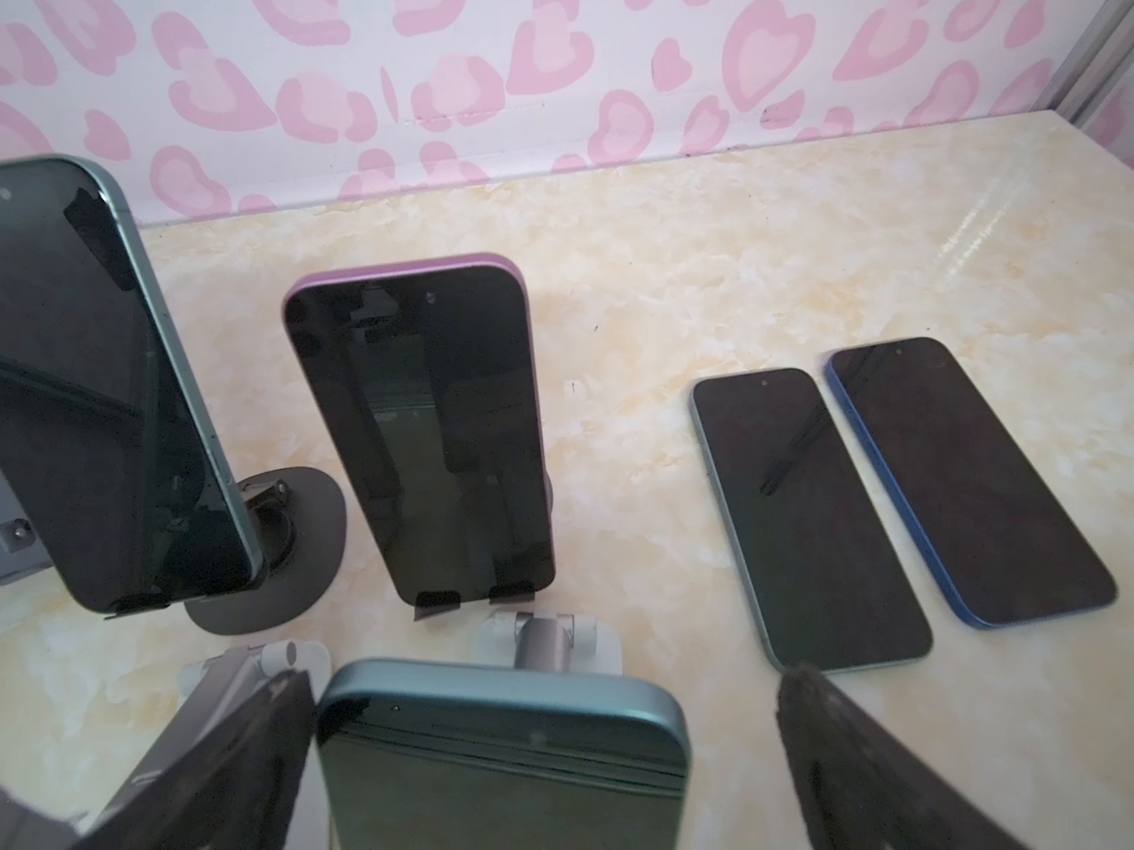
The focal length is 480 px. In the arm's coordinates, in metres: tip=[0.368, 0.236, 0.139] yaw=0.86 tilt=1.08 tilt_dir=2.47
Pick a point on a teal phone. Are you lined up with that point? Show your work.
Teal phone: at (498, 750)
Spot straight below the gripper: (536, 697)
Error right in the picture ~ -0.007 m
Error up in the picture ~ -0.009 m
Picture right, in the arm's axes = (cos(yaw), sin(yaw)) = (cos(0.86), sin(0.86)) = (0.652, 0.758)
Picture up, in the arm's axes = (-sin(yaw), cos(yaw)) = (-0.758, 0.652)
Move = error right * picture right + error up * picture up = -0.007 * (0.652, 0.758) + (-0.009) * (-0.758, 0.652) = (0.002, -0.011) m
Goal = tip + move = (0.368, 0.236) + (0.002, -0.011) = (0.370, 0.225) m
Distance to move = sqrt(0.002**2 + (-0.011)**2) = 0.011 m
Lined up (within 0.02 m)? 0.011 < 0.02, so yes
